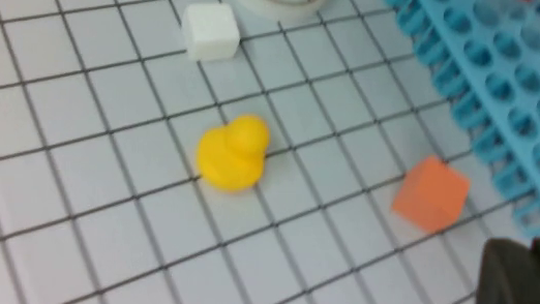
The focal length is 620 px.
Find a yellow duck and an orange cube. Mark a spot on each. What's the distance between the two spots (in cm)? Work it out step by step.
Yellow duck: at (231, 155), depth: about 40.9 cm
Orange cube: at (430, 192), depth: about 42.9 cm
Difference in the image plane: about 13.8 cm
Depth difference = 42.9 - 40.9 = 2.0 cm
Distance = sqrt(difference in the image plane^2 + depth difference^2) = sqrt(13.8^2 + 2.0^2) = 13.9 cm
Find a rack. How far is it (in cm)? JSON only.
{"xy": [527, 104], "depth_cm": 48.1}
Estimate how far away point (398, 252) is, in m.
0.44
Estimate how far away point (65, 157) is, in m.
0.40
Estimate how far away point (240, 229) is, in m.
0.41
